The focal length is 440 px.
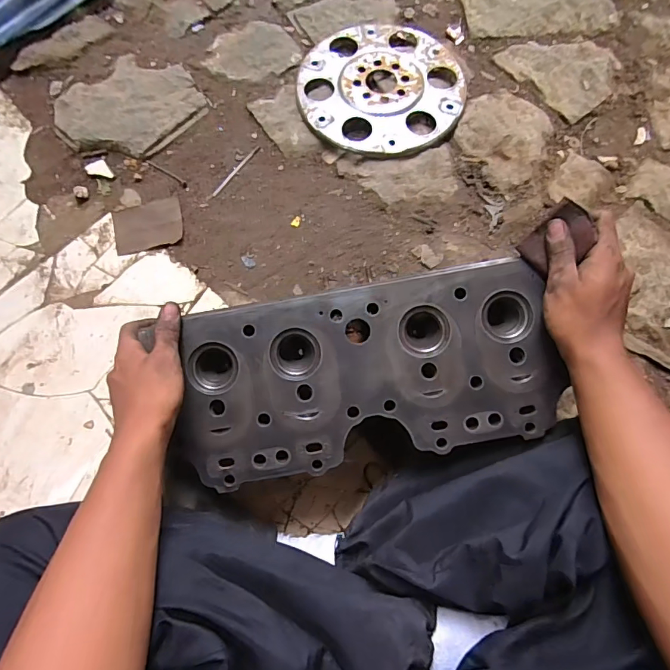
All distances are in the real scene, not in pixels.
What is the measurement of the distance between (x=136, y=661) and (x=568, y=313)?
1.342 feet

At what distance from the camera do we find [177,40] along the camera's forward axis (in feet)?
2.382

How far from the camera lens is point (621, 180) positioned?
2.206 feet

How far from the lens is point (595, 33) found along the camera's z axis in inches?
29.64

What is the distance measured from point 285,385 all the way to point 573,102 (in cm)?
65.3

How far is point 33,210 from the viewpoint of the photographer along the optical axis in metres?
0.651

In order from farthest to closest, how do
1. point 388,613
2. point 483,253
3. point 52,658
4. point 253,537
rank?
1. point 483,253
2. point 253,537
3. point 388,613
4. point 52,658

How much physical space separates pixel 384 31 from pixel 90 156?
1.674 ft

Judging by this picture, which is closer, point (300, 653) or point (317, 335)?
point (300, 653)

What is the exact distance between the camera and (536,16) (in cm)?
74.2

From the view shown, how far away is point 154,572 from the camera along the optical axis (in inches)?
12.56

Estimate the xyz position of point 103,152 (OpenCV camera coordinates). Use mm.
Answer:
(-352, -277, 675)

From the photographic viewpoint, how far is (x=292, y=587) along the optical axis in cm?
34.9

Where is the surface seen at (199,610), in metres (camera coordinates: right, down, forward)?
(-0.097, 0.198, 0.320)

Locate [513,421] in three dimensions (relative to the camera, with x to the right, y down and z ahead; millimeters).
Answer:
(174, 84, 433)

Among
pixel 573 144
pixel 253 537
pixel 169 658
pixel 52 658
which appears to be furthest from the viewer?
pixel 573 144

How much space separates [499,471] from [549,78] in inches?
25.69

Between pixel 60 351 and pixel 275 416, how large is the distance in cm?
34.8

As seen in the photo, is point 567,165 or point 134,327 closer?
point 134,327

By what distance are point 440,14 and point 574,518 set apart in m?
0.803

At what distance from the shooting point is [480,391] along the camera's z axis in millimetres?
434

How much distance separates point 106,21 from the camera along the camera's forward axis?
0.727 meters

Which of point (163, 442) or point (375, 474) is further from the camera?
point (375, 474)
